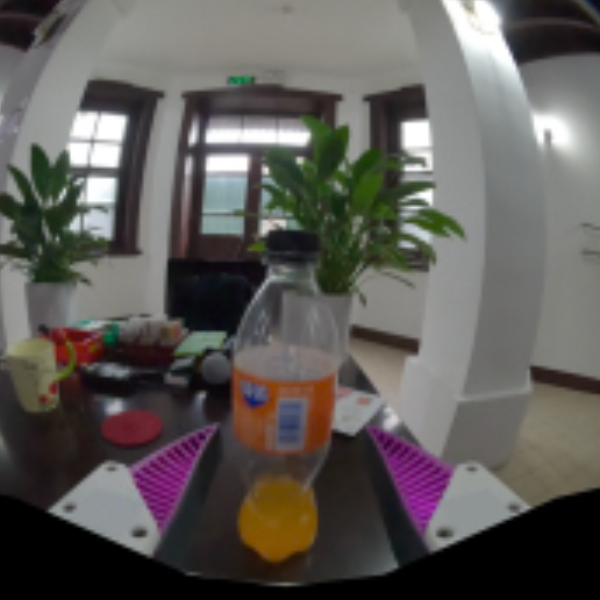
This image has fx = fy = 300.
depth of the cup
Write "can't see it" for anything that's not in the picture. 29.3 centimetres.
Identify whichever of the spot at x=207, y=231 and the bottle lies farther from the camera. Write "can't see it" for anything that's not in the picture. The spot at x=207, y=231.
depth of the spot at x=61, y=469 21.2 centimetres.
Verify: the spot at x=137, y=162 has smaller depth from the camera than the spot at x=252, y=406. No.
